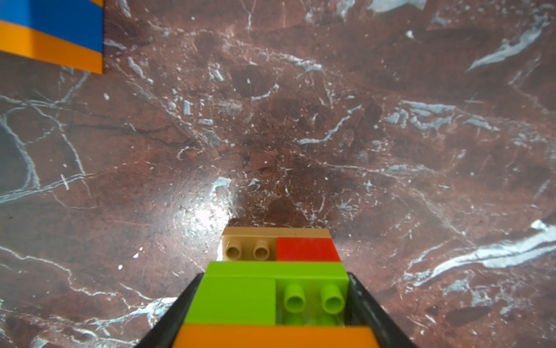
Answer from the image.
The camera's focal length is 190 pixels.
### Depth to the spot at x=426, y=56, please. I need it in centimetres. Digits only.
9.7

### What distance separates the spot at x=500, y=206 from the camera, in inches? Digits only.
4.5

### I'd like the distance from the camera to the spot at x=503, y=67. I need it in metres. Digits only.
0.097

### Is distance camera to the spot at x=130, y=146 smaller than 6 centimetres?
No.

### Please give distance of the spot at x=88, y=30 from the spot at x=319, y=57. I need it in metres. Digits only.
0.110

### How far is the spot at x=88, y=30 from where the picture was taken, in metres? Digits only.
0.091

